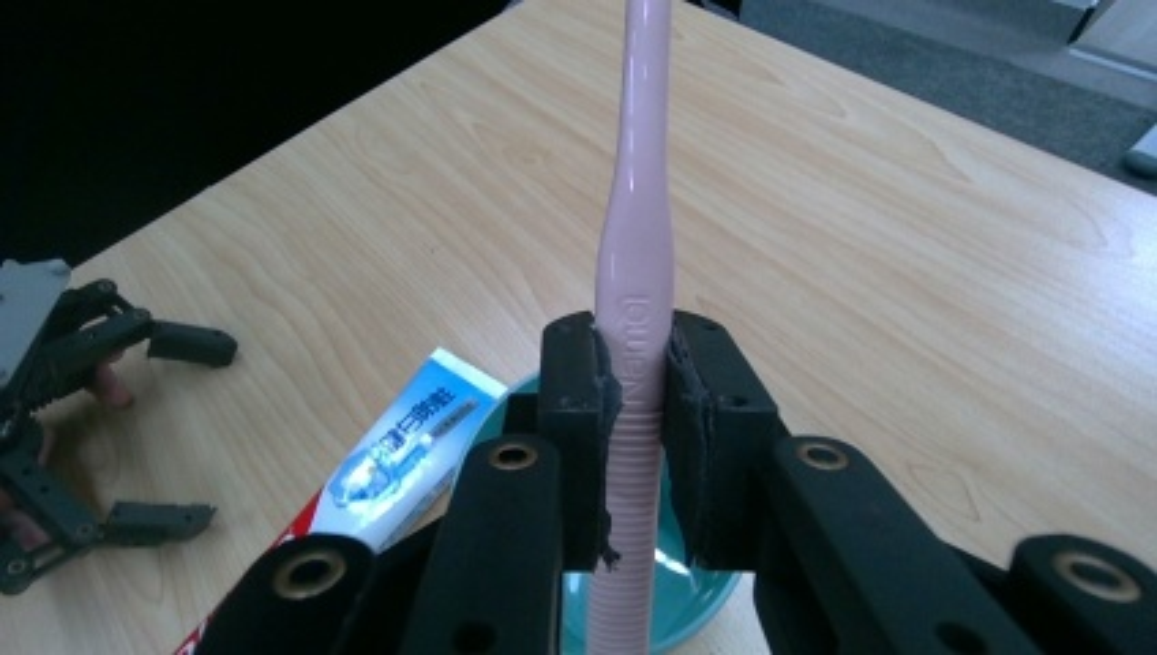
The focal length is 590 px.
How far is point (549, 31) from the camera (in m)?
0.470
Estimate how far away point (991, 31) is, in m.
1.250
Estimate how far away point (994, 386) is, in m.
0.265
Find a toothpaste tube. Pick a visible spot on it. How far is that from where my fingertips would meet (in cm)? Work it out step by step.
Where the fingertips would meet: pixel (624, 372), depth: about 11.2 cm
Toothpaste tube: pixel (391, 478), depth: about 25.8 cm
Ahead = object depth - fingertip depth = 25.8 - 11.2 = 14.6 cm
Right of the fingertips: about -8.9 cm
Down from the fingertips: about 5.7 cm
Straight-line distance = sqrt(ahead^2 + right^2 + down^2) = sqrt(14.6^2 + (-8.9)^2 + 5.7^2) = 18.0 cm
